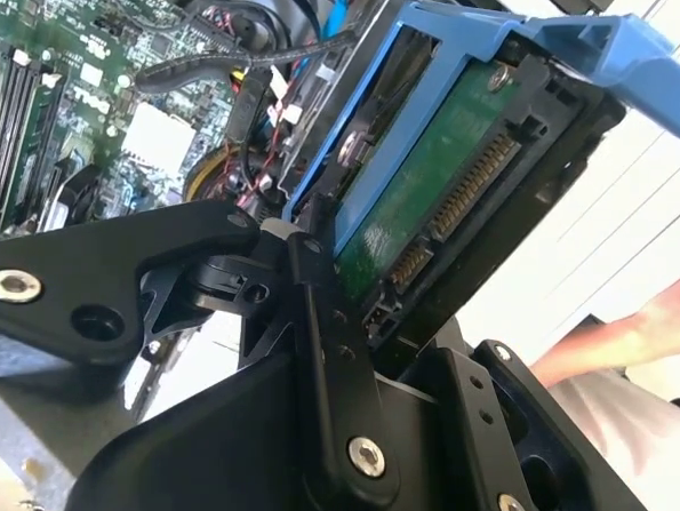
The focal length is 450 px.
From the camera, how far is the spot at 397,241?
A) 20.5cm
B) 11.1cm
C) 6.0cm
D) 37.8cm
B
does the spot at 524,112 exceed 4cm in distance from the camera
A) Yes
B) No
A
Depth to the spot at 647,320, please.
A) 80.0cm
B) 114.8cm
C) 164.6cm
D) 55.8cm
D
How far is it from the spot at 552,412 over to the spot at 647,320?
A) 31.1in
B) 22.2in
B
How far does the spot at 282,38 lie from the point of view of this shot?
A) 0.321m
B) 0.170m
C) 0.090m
A
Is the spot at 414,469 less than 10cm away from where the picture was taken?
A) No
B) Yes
B
